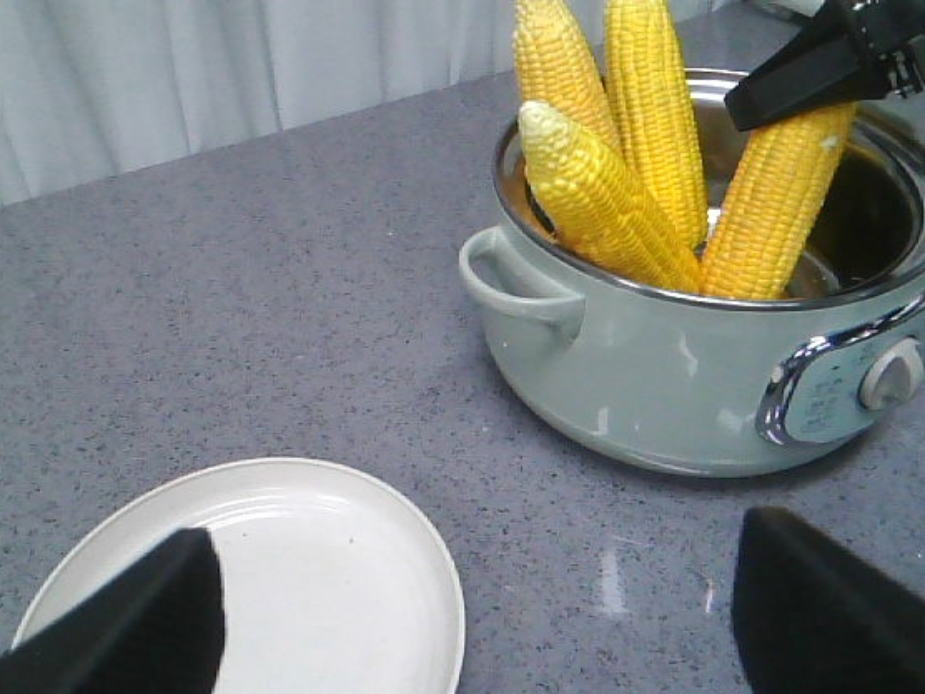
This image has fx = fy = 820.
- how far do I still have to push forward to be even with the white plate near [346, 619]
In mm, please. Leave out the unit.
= 217
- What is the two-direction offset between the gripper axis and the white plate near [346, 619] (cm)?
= left by 6.0, down by 18.5
